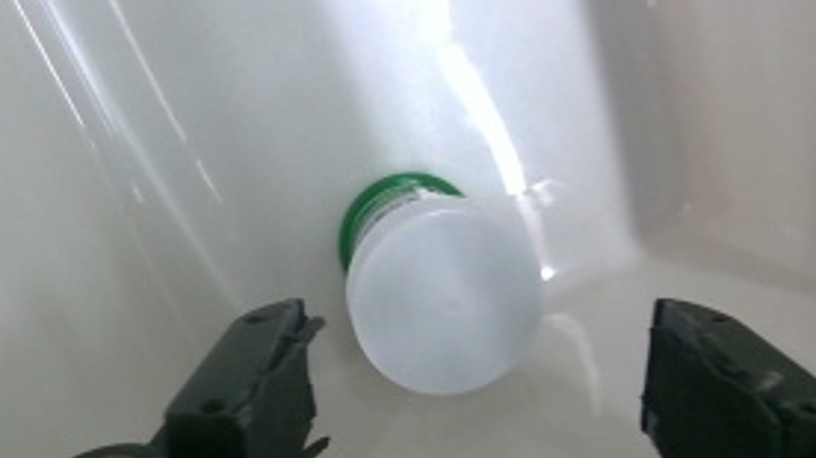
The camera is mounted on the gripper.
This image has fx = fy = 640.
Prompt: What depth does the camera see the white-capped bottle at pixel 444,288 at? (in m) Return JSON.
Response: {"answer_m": 0.128}

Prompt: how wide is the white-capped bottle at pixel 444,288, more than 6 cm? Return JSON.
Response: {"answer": false}

